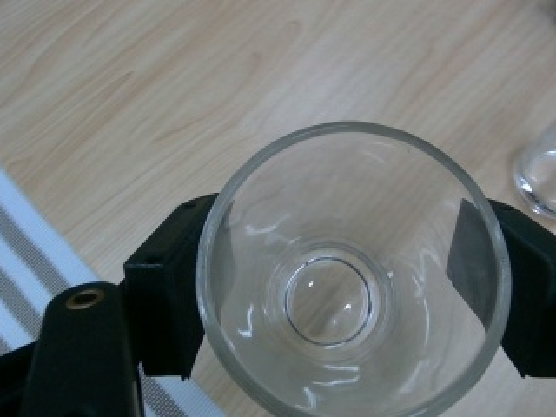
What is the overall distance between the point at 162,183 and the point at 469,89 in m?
0.226

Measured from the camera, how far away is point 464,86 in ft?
0.860

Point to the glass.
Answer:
[353, 268]

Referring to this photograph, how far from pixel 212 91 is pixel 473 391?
0.838 feet

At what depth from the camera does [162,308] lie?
0.242 ft

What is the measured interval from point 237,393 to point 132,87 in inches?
8.72

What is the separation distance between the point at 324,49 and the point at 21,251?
0.247 metres

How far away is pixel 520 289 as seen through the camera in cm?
7.4

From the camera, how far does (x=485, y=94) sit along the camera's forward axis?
25.8 cm

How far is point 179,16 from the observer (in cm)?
30.3

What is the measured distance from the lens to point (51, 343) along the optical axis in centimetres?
6.1

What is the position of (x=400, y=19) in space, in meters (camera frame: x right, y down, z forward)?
(0.095, -0.147, 0.286)

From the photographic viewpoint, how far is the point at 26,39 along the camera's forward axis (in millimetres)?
308

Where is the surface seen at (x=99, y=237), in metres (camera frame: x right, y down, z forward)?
(-0.113, 0.018, 0.250)

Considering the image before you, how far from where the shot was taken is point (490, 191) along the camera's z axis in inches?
9.28

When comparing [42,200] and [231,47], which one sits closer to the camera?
[42,200]

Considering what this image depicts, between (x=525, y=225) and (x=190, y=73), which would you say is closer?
(x=525, y=225)

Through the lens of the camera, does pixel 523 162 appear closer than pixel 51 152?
Yes
